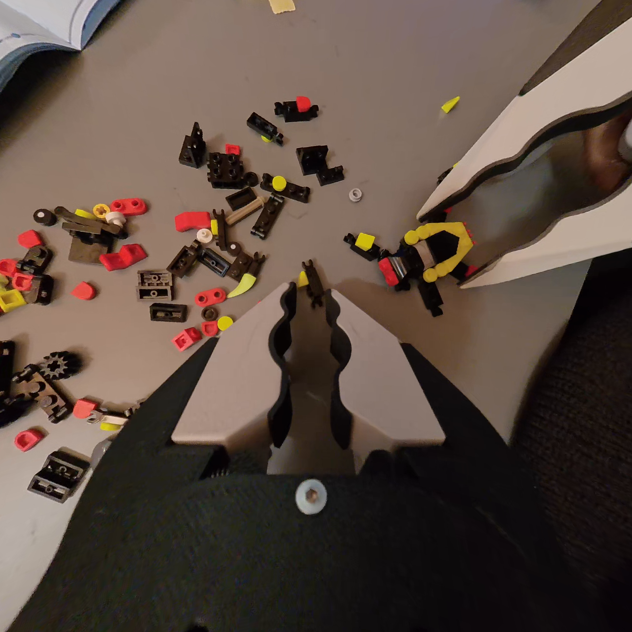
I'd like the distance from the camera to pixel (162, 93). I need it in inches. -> approximately 6.0 in
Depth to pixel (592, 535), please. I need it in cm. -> approximately 12.7 cm
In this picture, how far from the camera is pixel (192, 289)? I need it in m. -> approximately 0.143 m
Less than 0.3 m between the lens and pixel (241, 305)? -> yes
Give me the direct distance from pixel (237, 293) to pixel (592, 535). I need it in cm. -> approximately 21.1 cm
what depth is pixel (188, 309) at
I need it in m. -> approximately 0.141 m
